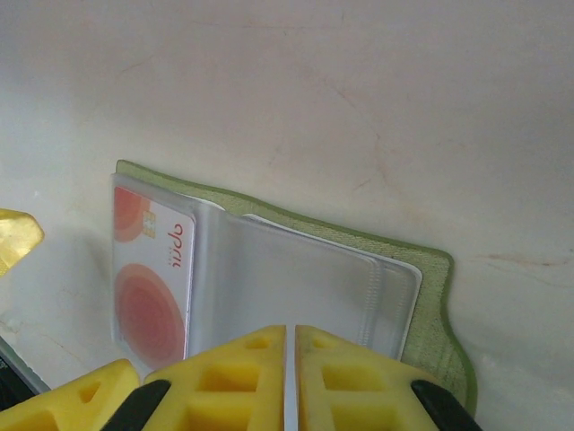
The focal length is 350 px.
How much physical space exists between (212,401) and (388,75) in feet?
0.301

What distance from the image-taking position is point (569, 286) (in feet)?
0.280

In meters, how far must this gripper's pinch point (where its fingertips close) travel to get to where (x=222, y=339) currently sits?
0.062

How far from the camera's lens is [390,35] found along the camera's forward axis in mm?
97

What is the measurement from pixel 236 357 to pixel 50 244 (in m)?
0.223

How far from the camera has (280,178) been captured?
12.6cm

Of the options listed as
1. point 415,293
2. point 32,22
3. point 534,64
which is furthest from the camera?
point 32,22

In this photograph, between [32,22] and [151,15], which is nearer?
[151,15]

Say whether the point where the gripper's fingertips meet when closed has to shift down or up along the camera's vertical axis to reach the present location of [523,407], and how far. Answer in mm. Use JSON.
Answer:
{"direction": "down", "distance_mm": 19}

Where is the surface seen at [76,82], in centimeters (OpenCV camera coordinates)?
(-11.1, -7.1, 18.6)

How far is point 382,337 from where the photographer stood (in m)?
0.113

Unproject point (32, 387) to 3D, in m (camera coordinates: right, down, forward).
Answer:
(-0.224, 0.152, 0.310)

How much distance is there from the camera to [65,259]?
22.8cm

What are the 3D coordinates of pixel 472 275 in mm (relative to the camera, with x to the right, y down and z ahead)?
(52, 16, 97)

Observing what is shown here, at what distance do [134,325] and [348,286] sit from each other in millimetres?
118

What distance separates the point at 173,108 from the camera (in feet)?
0.489

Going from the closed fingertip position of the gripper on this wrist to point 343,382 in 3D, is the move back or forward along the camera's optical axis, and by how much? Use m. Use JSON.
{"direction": "back", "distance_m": 0.020}

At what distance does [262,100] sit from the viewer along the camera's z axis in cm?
12.4

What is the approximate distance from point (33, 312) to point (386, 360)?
11.97 inches

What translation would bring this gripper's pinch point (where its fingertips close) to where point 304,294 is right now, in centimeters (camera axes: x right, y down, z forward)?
(0.5, -0.6, 3.0)

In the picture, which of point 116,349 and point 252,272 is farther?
point 116,349

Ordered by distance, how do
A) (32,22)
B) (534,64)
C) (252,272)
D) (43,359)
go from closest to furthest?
(534,64) < (252,272) < (32,22) < (43,359)

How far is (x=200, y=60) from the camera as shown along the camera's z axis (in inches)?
5.37

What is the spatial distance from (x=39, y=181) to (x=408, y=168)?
0.235 metres

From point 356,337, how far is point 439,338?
0.027 metres

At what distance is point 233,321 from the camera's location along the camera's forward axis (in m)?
0.140

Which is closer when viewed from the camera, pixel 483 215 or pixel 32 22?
pixel 483 215
